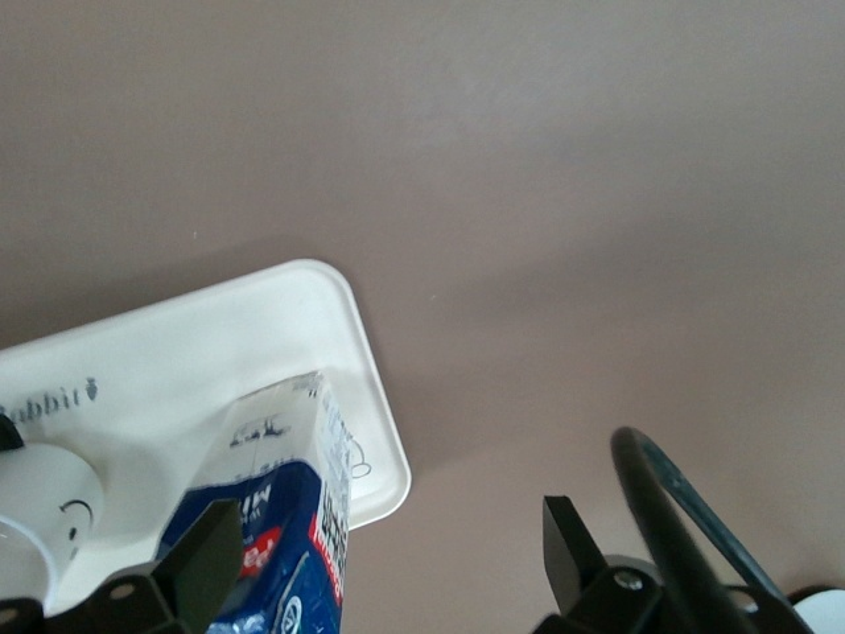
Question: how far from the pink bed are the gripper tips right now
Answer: No pink bed visible

Question: Locate the milk and estimate the distance from the camera (mm).
Answer: (277, 528), 197 mm

